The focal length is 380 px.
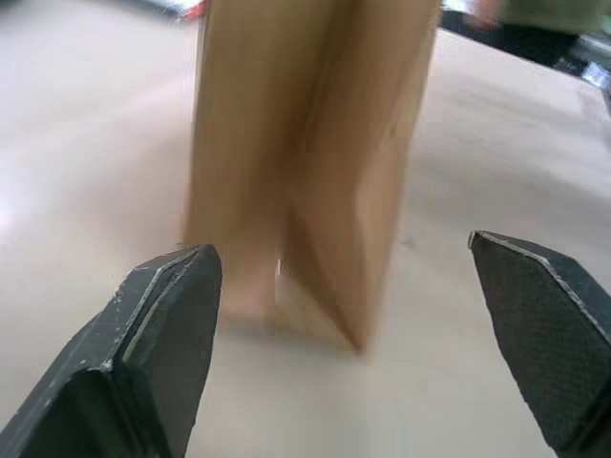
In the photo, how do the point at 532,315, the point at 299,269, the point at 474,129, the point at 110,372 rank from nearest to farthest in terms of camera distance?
the point at 110,372 < the point at 532,315 < the point at 299,269 < the point at 474,129

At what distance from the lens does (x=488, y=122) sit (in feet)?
1.263

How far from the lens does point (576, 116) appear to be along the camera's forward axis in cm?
46.1

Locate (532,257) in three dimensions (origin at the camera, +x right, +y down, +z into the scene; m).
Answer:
(0.045, 0.006, 0.075)

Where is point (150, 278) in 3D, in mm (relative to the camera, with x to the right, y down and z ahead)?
(-29, 9, 69)

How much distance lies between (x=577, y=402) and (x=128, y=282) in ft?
0.264

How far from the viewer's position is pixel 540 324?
72mm

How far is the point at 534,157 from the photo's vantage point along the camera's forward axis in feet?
1.126

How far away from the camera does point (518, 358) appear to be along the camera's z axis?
8.0 cm

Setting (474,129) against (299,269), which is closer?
(299,269)

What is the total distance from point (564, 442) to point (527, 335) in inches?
0.77

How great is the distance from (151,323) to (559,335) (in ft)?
0.232

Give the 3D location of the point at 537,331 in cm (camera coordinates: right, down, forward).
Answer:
(4.5, 2.0, 7.3)

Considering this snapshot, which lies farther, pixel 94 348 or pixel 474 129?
pixel 474 129

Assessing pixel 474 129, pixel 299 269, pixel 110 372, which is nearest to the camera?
pixel 110 372

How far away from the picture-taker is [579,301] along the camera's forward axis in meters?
0.063

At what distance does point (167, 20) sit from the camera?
1.394 ft

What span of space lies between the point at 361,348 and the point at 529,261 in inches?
3.95

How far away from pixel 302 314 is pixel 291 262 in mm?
24

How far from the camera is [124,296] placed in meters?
0.066

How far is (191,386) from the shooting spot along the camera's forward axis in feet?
0.236

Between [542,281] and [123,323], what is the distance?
0.075m

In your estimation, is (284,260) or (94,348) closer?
(94,348)
